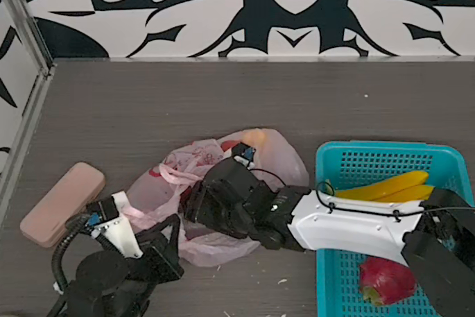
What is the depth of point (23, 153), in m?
1.119
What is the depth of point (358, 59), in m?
1.289
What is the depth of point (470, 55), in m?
1.296
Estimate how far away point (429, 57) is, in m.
1.285
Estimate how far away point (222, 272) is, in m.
0.911
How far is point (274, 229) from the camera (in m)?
0.698
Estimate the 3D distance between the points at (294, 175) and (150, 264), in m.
0.335
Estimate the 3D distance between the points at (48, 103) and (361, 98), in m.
0.712
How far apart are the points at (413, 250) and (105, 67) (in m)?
0.966
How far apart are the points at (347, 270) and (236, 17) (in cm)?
61.1
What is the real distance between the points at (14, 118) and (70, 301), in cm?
73.4
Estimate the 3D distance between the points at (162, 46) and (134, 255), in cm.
66.9
